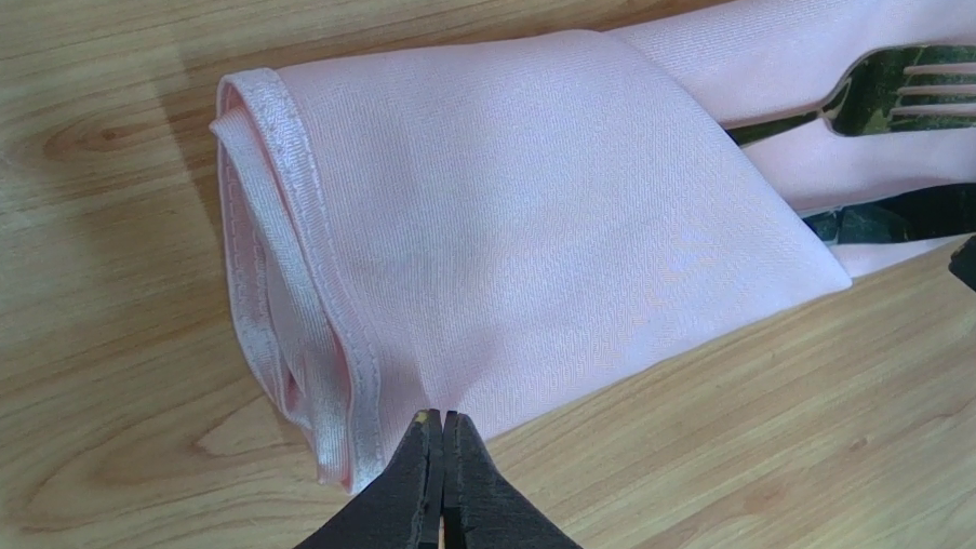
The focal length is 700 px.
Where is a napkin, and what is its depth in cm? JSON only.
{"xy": [511, 227], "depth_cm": 14.6}
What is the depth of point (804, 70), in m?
0.176
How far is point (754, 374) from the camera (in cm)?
23.0
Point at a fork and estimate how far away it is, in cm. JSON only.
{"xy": [882, 94], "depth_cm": 18.7}
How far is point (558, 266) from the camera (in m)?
0.153
